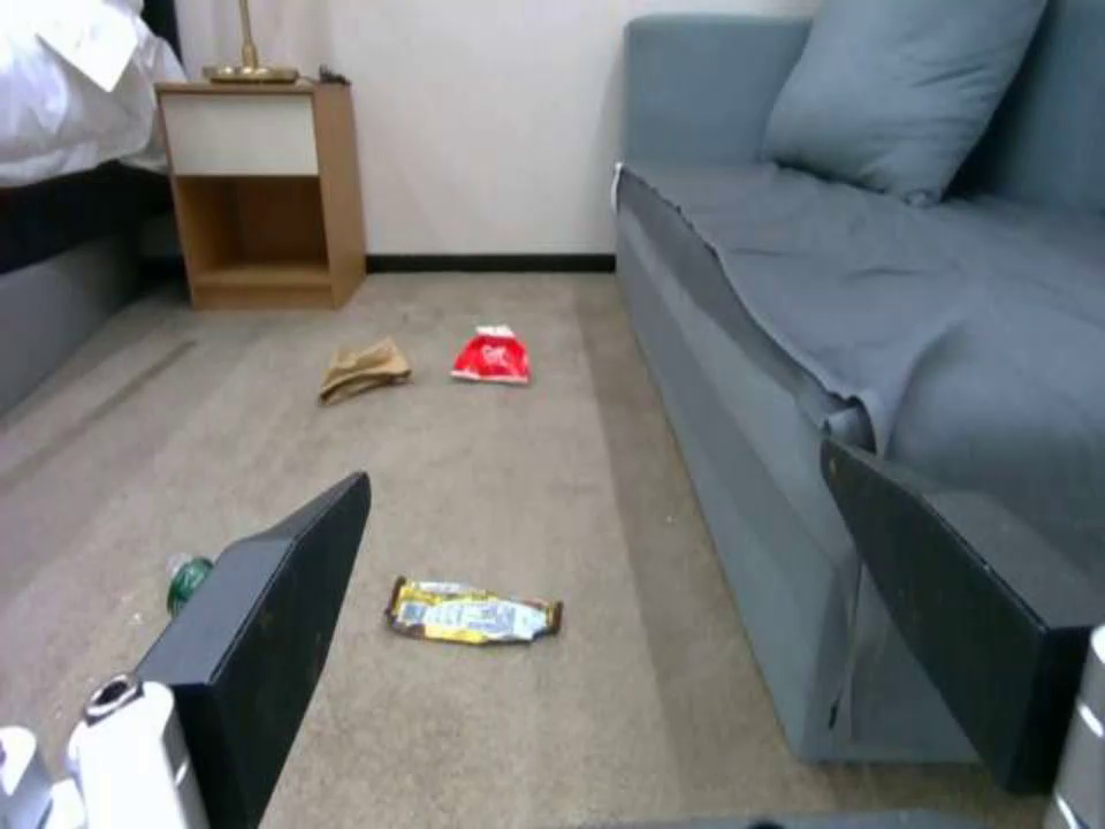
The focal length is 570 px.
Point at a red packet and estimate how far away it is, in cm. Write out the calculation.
Location: (493, 352)
Opposite edges: (461, 351), (527, 356)
Size in the image = √((527 - 461)² + (356 - 351)²) = 66 px
Physical size ≈ 14.4 cm
Depth = focal length × physical size / size in the image = 570 × 14.4 / 66 = 124.4 cm
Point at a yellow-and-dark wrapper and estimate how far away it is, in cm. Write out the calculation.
Location: (473, 611)
Opposite edges: (389, 605), (560, 626)
Size in the image = √((560 - 389)² + (626 - 605)²) = 172 px
Physical size ≈ 20.8 cm
Depth = focal length × physical size / size in the image = 570 × 20.8 / 172 = 68.9 cm
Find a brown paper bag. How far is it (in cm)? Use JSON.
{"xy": [365, 367], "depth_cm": 114.7}
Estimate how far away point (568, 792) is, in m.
0.506
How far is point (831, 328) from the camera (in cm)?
48.6
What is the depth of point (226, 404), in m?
1.103
